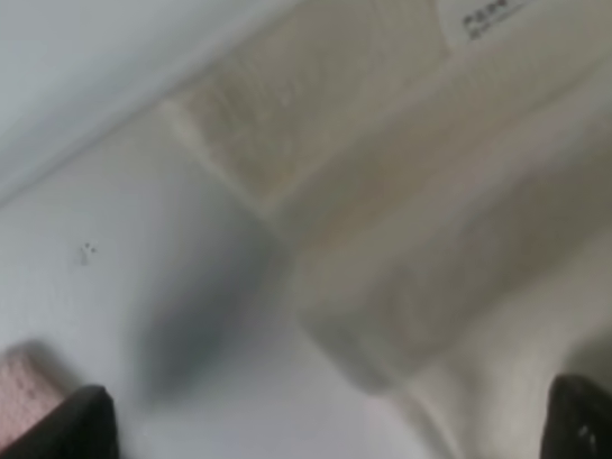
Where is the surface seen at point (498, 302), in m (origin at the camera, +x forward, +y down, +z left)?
(0.120, 0.013, -0.034)

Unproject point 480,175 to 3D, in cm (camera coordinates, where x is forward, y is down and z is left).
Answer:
(11.1, -0.9, -2.8)

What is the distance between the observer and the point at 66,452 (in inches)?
3.89

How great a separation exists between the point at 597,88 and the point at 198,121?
62mm

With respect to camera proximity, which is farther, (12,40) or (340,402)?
(340,402)

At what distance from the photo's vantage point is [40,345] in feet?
0.376

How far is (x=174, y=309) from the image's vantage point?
0.379 ft

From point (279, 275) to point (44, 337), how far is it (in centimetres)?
4.1

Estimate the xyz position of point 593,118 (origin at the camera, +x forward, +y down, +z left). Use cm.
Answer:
(10.9, -1.8, -4.5)

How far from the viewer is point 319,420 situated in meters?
0.127

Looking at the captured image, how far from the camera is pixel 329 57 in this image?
10.2 centimetres

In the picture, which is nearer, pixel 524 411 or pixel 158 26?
pixel 158 26

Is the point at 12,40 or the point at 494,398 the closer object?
the point at 12,40

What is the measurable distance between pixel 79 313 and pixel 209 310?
0.021 meters

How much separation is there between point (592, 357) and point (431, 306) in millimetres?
33

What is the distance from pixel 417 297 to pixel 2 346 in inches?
2.77

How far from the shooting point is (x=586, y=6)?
10.3 cm

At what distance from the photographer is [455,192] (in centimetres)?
11.1

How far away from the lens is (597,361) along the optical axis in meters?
0.127

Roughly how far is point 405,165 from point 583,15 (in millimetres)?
34

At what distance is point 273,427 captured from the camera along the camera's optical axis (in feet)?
0.416
